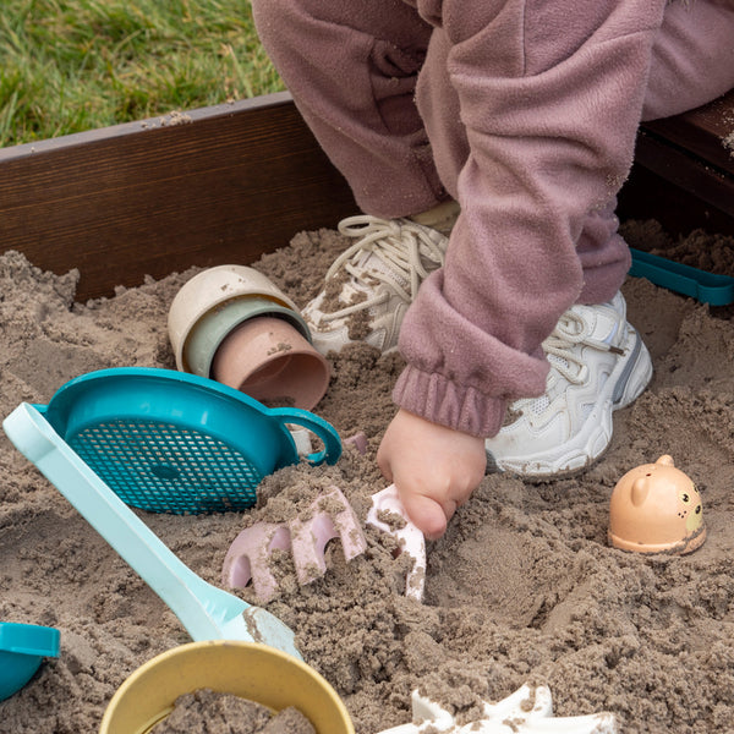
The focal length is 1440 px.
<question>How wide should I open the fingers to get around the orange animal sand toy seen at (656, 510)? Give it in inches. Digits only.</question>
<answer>2.4</answer>
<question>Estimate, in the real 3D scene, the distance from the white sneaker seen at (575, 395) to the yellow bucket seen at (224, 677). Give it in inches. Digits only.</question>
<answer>14.4</answer>
